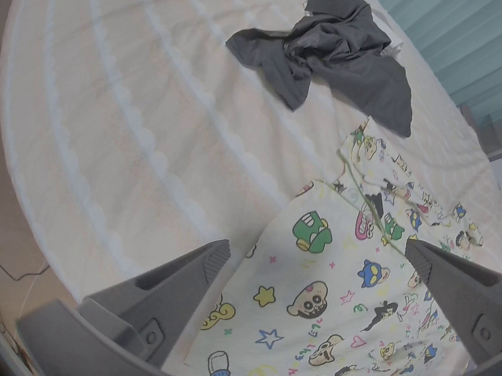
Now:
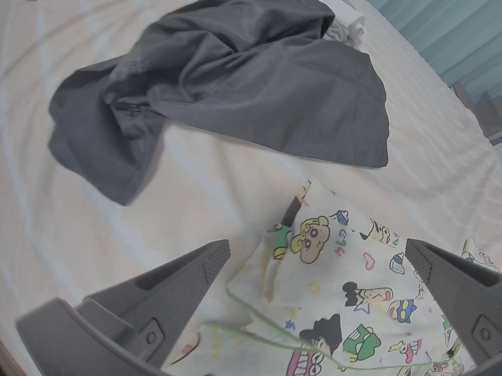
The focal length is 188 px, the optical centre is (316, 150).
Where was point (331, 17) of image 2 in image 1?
[388, 42]
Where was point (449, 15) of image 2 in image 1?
[464, 44]
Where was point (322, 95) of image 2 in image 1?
[384, 85]
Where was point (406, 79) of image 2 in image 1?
[423, 91]
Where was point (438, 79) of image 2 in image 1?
[447, 97]
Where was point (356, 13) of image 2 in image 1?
[398, 38]
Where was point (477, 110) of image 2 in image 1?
[479, 130]
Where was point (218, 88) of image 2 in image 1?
[343, 67]
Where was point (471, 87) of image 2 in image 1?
[475, 109]
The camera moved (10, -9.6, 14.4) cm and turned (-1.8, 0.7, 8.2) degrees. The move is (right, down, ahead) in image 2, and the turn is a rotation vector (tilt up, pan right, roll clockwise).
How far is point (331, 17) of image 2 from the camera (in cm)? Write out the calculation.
Match in image 1: (388, 42)
Lens distortion: too large to triangulate
Estimated depth ≈ 21.3 cm
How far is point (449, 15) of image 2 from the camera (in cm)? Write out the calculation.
Match in image 1: (464, 44)
Lens distortion: too large to triangulate
Estimated depth ≈ 82.1 cm
